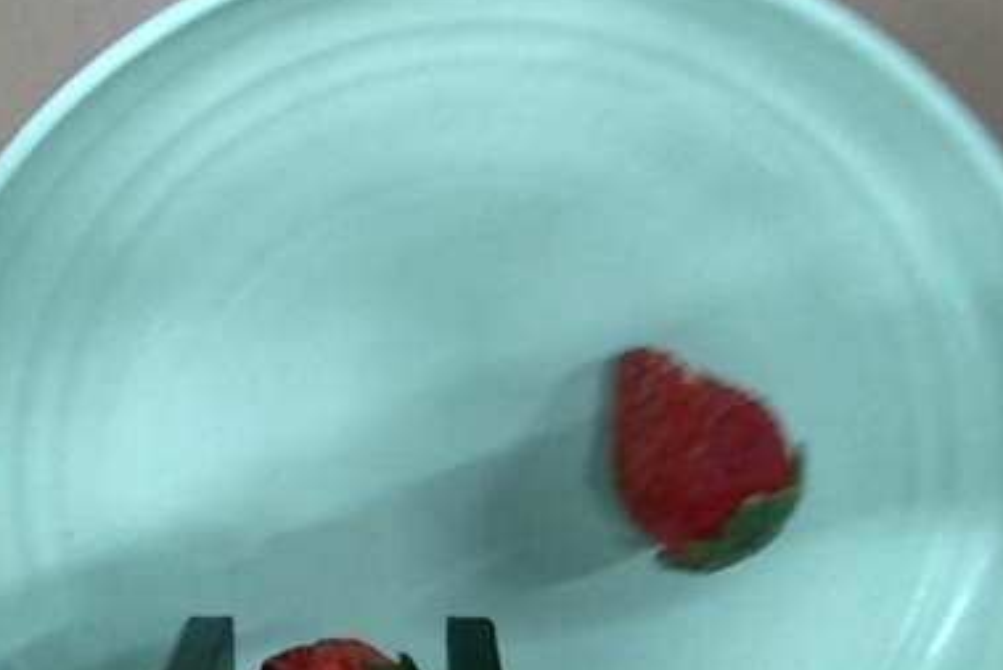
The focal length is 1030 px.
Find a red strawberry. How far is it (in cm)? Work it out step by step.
Pixel: (705, 462)
Endpoints: (707, 377), (707, 570)
Size in pixels = 570 - 377 = 193 px
Real size: about 3.1 cm
Depth = focal length * real size / size in pixels = 1030 * 3.1 / 193 = 16.5 cm
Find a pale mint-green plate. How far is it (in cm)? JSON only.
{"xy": [271, 319], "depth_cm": 17.8}
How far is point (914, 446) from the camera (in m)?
0.180
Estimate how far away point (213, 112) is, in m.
0.164
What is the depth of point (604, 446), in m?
0.184
